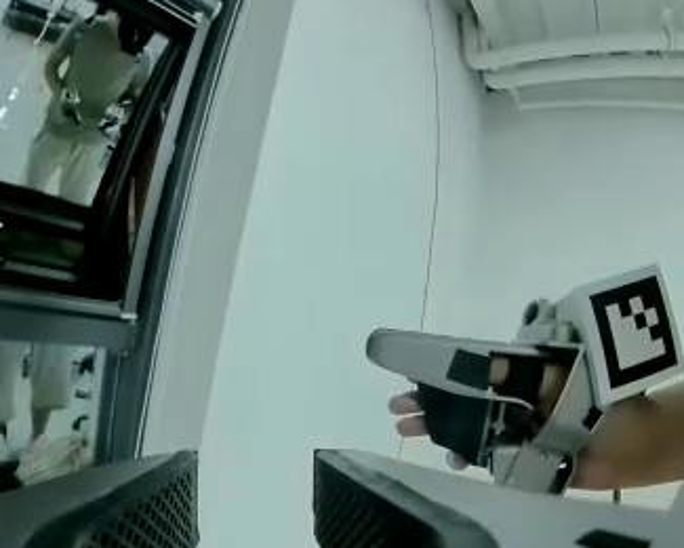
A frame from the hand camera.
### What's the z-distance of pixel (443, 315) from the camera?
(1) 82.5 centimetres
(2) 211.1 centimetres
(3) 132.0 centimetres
3

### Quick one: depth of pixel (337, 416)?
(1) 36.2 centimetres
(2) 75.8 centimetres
2

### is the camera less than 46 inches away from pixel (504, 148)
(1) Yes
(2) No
2

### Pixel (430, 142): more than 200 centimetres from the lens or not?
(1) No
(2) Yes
1

